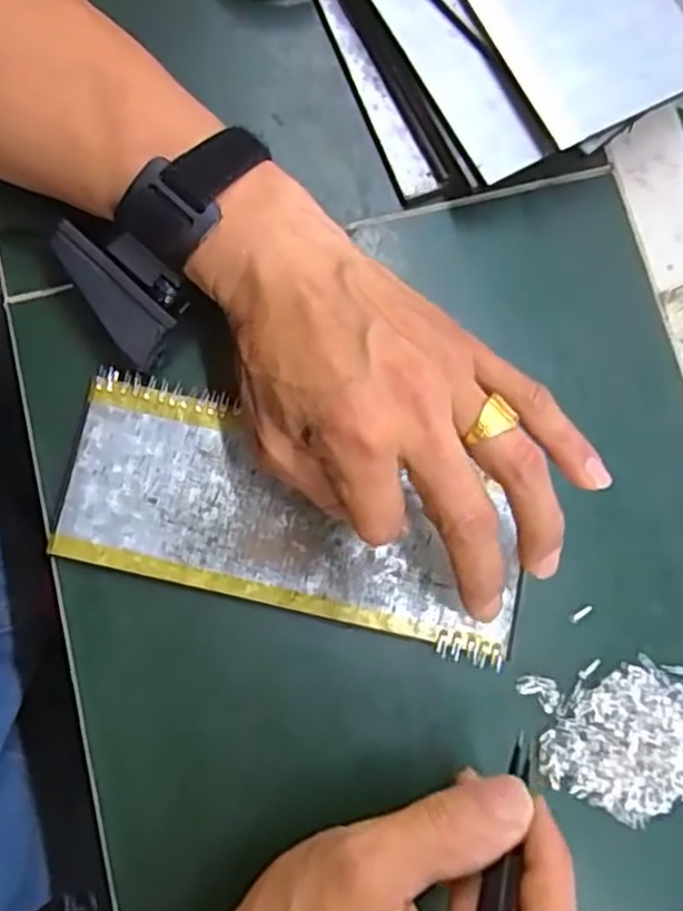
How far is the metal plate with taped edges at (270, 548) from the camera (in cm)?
32.8
